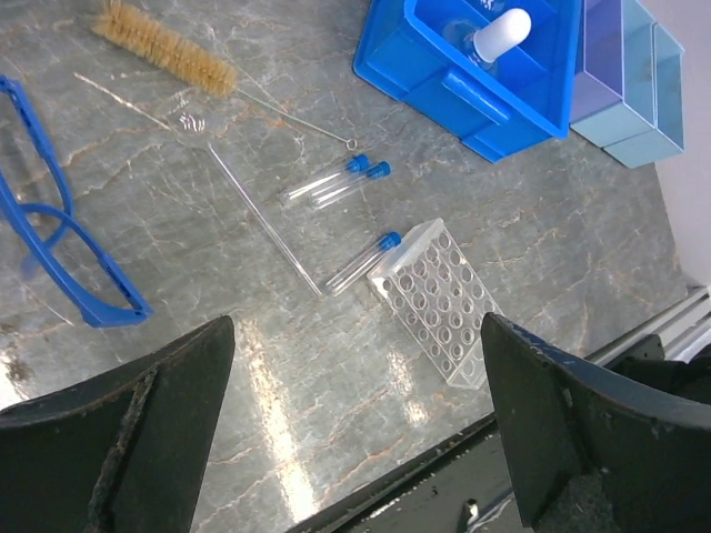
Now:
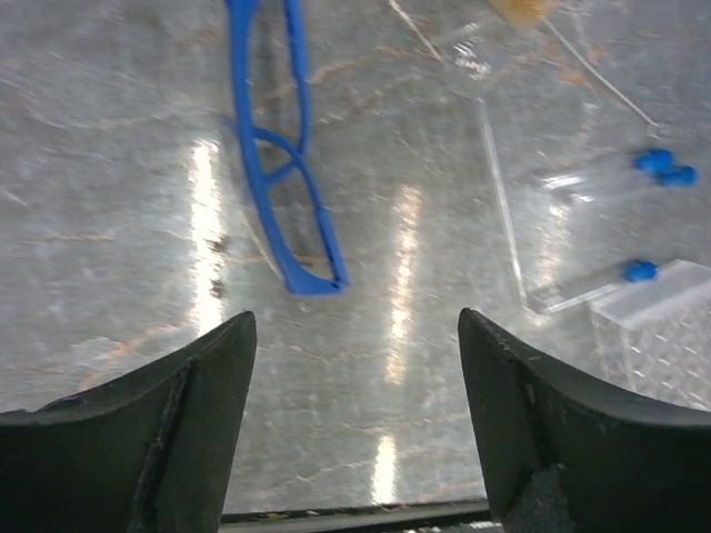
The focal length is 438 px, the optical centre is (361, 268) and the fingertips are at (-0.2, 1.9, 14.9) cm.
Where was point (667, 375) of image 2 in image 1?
[441, 302]
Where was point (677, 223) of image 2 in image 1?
[398, 202]
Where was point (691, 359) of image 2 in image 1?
[450, 284]
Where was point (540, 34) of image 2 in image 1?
[239, 100]
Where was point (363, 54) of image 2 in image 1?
[104, 137]
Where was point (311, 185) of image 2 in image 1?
[89, 240]
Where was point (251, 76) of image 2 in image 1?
[3, 170]
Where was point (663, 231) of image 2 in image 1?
[392, 210]
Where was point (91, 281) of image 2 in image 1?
out of view
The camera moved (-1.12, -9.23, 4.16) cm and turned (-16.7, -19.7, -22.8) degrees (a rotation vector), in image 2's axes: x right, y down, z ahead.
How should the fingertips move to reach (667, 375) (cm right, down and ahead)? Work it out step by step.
In image 1: (441, 302)
Lens distortion: small
With the camera's turn undone = (441, 302) rotated by (16.7, 19.7, 22.8) degrees = (616, 237)
Shift in y = 237 - 375 = -138 px
Pixels from centre = 237 - 268 = -31 px
Depth = (focal length · move down - pixels from centre · move ahead) / shift = (438 · (-9.23) - (-31) · 4.16) / (-138) = (-4042.74 - (-128.96)) / (-138) = -3913.78 / (-138) = 28.4 cm
Right of the camera ≈ 20.2 cm
Down from the camera ≈ 7.1 cm
From the fingertips = (right, down, depth) - fingertips = (20.2, 7.1, 28.4) - (-0.2, 1.9, 14.9) = (20.4, 5.2, 13.5) cm
Would closing now pinch that exact spot? no
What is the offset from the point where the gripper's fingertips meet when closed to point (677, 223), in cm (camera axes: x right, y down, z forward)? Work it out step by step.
In image 1: (398, 202)
Lens distortion: small
With the camera's turn undone = (398, 202) rotated by (16.7, 19.7, 22.8) degrees = (627, 107)
Shift in y = 107 - 223 = -116 px
Pixels from centre = 107 - 268 = -161 px
Depth = (focal length · move down - pixels from centre · move ahead) / shift = (438 · (-9.23) - (-161) · 4.16) / (-116) = (-4042.74 - (-669.76)) / (-116) = -3372.98 / (-116) = 29.1 cm
Right of the camera ≈ 21.3 cm
Down from the camera ≈ -3.0 cm
From the fingertips = (right, down, depth) - fingertips = (21.3, -3.0, 29.1) - (-0.2, 1.9, 14.9) = (21.5, -4.9, 14.2) cm
Would closing now pinch that exact spot? no
